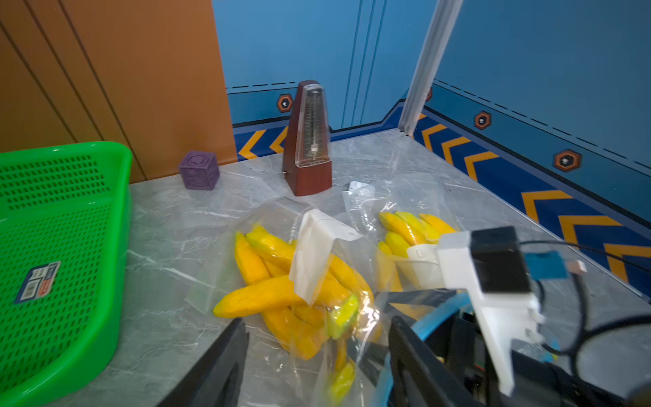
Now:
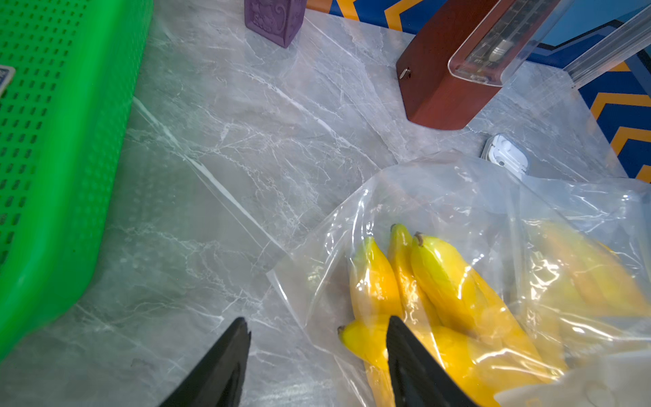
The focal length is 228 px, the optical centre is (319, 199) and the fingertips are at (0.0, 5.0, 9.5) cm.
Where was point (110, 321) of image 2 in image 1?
[129, 368]
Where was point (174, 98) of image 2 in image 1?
[150, 241]
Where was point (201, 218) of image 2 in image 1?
[175, 295]
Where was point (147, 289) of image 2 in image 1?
[148, 344]
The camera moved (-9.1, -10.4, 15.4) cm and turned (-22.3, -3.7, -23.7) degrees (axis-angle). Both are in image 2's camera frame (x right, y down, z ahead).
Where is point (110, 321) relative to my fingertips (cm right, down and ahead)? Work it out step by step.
Same point in image 1: (129, 368)
Lens distortion: small
With the camera's turn undone = (129, 368) rotated by (22.3, 3.7, 23.7) degrees = (146, 186)
Parallax in y = 186 - 321 = -135 px
Pixels from centre = 186 - 199 = -13 px
Depth = (focal length × move down - pixels from centre × move ahead) / parallax = (228 × (-10.4) - (-13) × 15.4) / (-135) = (-2371.2 - (-200.2)) / (-135) = -2171 / (-135) = 16.1 cm
Right of the camera ≈ -14.7 cm
Down from the camera ≈ 8.1 cm
Offset = (right, down, depth) - fingertips = (-14.7, 8.1, 16.1) - (0.0, 5.0, 9.5) = (-14.7, 3.1, 6.6) cm
Would closing now pinch that exact spot? no
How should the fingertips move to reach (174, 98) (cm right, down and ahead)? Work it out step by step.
Same point in image 1: (150, 241)
Lens distortion: small, but non-square pixels can throw off triangulation
Depth by eye ≈ 21.9 cm
Right of the camera ≈ -13.9 cm
Down from the camera ≈ -9.1 cm
Offset = (right, down, depth) - fingertips = (-13.9, -9.1, 21.9) - (0.0, 5.0, 9.5) = (-13.9, -14.1, 12.4) cm
Would closing now pinch that exact spot? no
